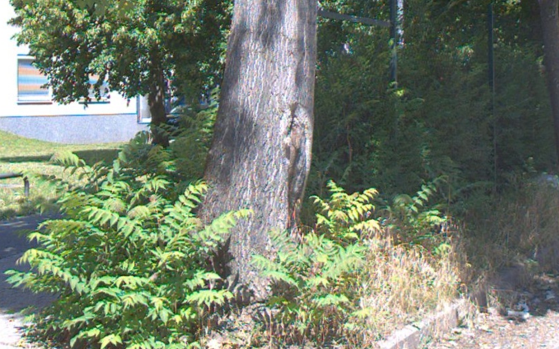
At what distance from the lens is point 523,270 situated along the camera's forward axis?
823 centimetres

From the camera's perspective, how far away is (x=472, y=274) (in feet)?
24.0

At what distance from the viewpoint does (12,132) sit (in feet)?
123

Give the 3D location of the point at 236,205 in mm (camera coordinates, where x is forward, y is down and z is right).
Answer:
(6062, 161, -233)

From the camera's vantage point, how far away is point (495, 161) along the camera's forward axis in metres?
11.8

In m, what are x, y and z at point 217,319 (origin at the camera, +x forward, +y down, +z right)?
(6.11, 0.75, -0.34)

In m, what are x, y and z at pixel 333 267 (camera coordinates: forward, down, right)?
(6.00, 0.47, 0.29)

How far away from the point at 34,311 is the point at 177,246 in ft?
3.73

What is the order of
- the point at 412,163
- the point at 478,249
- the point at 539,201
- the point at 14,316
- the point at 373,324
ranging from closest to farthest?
the point at 373,324
the point at 14,316
the point at 478,249
the point at 412,163
the point at 539,201

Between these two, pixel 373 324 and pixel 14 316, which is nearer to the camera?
pixel 373 324

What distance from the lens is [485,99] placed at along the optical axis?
11.0m

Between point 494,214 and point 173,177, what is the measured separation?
12.5 feet

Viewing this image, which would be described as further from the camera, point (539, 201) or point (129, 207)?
point (539, 201)

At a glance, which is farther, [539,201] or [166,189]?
[539,201]

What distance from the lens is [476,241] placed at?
8.79 meters

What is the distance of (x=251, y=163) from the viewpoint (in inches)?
238

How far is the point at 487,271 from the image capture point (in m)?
7.56

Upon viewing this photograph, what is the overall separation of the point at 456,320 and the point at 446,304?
0.36 ft

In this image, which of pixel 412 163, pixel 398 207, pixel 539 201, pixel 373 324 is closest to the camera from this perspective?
pixel 373 324

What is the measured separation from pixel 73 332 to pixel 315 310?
1.44 meters

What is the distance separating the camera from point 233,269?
6.00 meters

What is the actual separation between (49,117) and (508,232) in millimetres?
30881

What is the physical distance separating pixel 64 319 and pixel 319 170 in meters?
2.10
